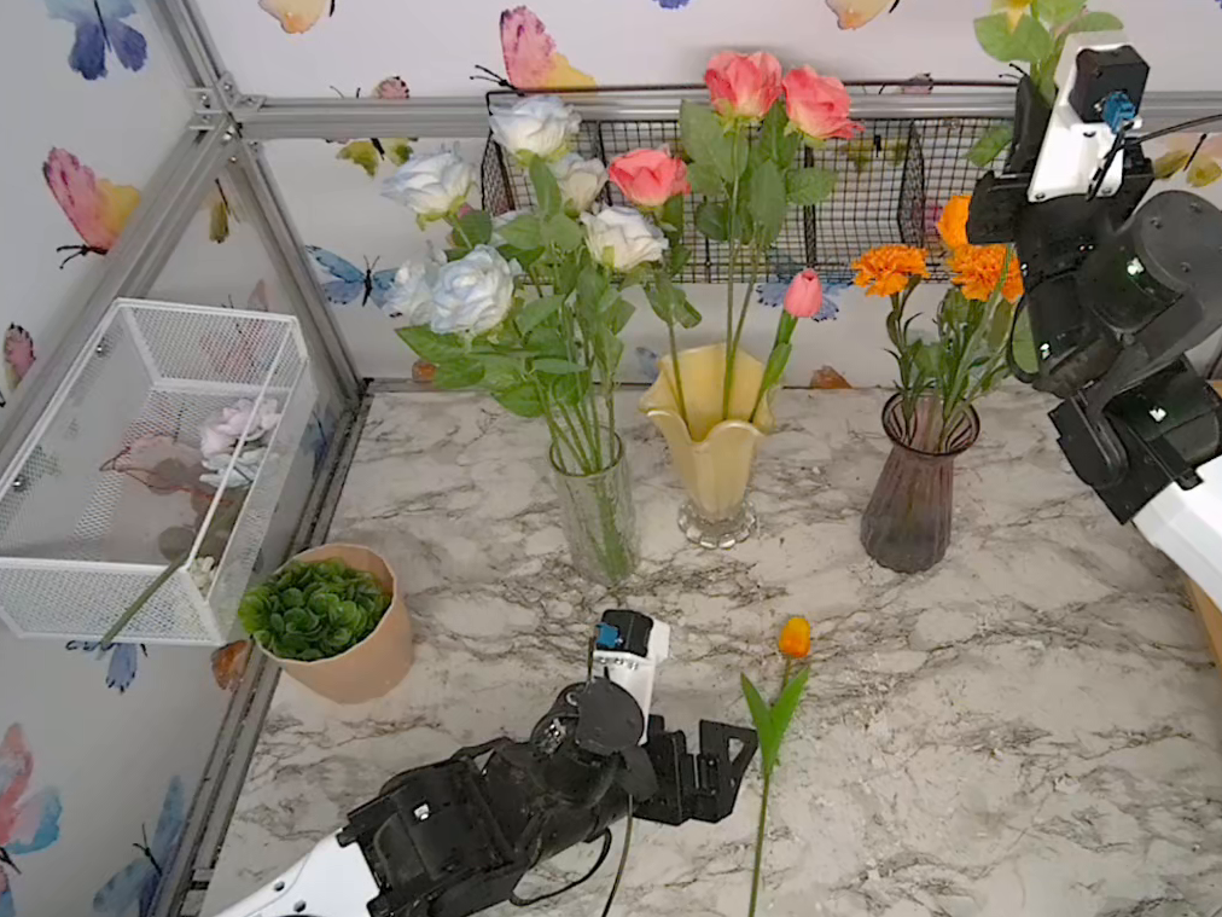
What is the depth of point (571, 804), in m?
0.548
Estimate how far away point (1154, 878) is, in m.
0.839
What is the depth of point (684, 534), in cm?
108.0
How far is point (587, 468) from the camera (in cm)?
95.3
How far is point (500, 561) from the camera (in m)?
1.058
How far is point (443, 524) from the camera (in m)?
1.097
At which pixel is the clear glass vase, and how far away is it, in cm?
(598, 516), 97.8 cm
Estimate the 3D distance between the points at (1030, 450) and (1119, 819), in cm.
46.6
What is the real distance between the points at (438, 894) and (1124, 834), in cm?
65.3
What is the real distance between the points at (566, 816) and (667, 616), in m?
0.449
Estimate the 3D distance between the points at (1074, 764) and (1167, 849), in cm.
10.7
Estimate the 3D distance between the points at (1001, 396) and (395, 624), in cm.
80.6
